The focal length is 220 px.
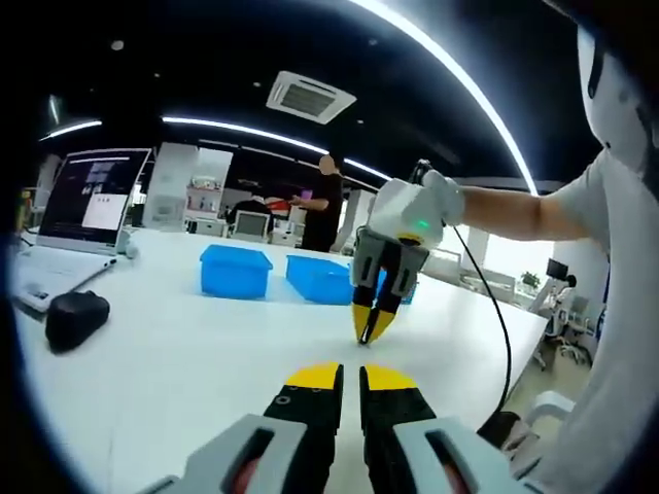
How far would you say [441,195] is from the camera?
0.181m

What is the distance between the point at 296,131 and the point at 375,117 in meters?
1.466

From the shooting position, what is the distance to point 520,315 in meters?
0.598

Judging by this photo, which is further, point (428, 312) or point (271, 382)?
point (428, 312)

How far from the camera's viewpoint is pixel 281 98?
1.992 m

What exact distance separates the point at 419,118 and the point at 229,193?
4.311m

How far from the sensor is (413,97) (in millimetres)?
1836

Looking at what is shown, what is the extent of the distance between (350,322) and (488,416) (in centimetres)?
23.1

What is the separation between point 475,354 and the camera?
0.260 metres

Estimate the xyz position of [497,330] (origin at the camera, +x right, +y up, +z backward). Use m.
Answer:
(0.344, -0.145, -0.385)

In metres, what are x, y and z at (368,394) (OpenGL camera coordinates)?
(0.010, -0.056, -0.083)

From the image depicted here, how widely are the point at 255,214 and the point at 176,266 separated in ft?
7.890

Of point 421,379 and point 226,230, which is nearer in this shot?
point 421,379

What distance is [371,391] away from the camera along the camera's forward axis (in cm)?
8.4

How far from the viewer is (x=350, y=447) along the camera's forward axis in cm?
10.0

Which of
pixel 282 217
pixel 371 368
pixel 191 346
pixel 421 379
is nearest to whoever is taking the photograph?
pixel 371 368

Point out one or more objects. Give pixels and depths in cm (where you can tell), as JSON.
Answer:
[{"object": "white table", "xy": [185, 360], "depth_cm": 13.2}, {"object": "laptop", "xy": [91, 201]}, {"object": "black mouse", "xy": [73, 315]}]

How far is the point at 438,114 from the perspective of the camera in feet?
6.670
